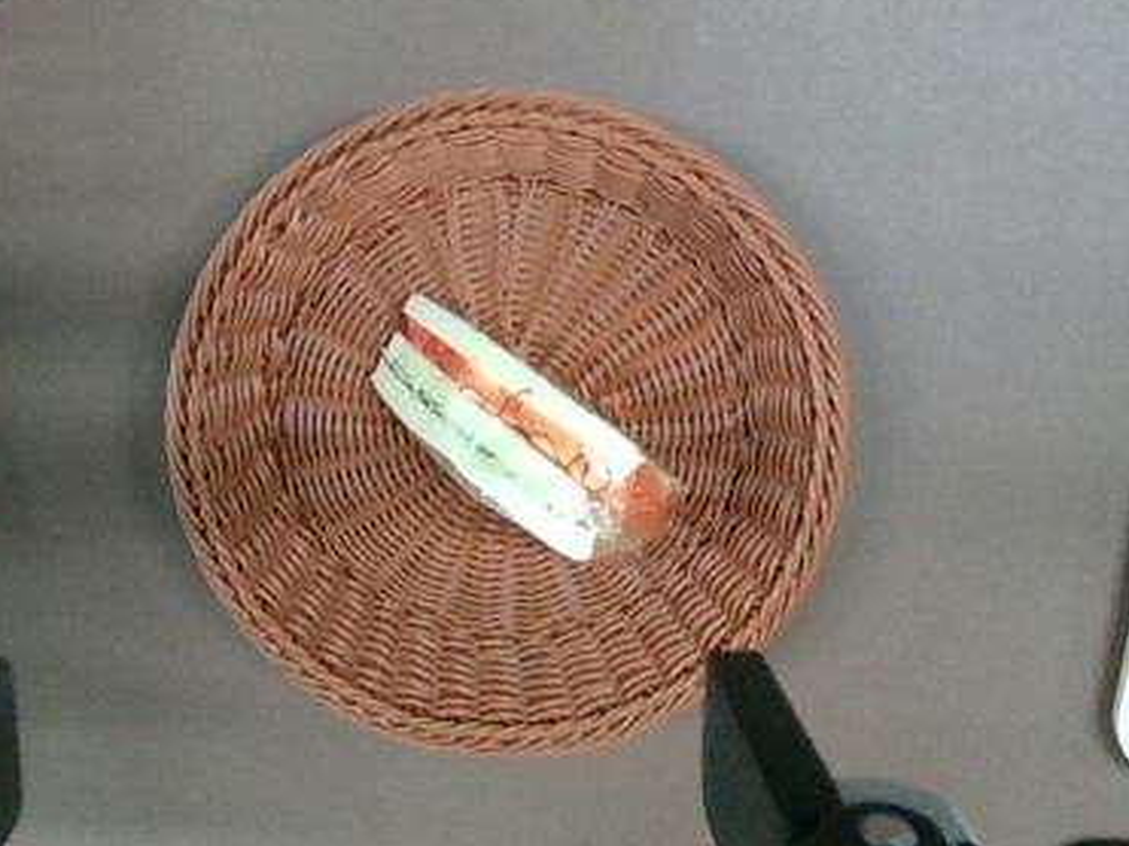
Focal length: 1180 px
Operator: In the photo, does the basket @ (296, 546) lie right or left of the sandwich?
a) left
b) right
Robot: a) left
Operator: I need to know whether the basket @ (296, 546) is narrow enough for fingers that open to 20 inches. Is it?
a) Yes
b) No
Robot: a) Yes
